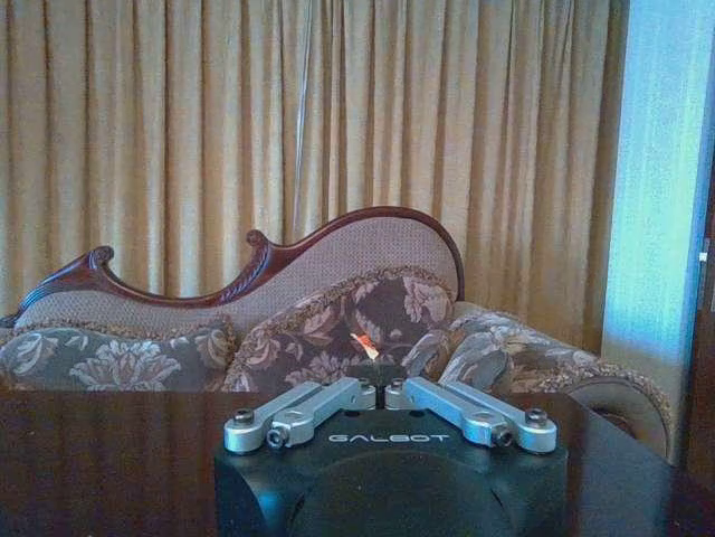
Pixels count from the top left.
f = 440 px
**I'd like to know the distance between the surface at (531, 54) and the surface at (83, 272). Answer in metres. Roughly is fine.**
2.3 metres

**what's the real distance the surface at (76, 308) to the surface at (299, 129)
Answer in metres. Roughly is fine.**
1.2 metres

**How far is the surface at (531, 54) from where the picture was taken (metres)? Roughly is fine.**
2.2 metres

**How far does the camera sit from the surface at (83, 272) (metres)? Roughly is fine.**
1.6 metres

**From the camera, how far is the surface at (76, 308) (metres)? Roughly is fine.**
1.5 metres

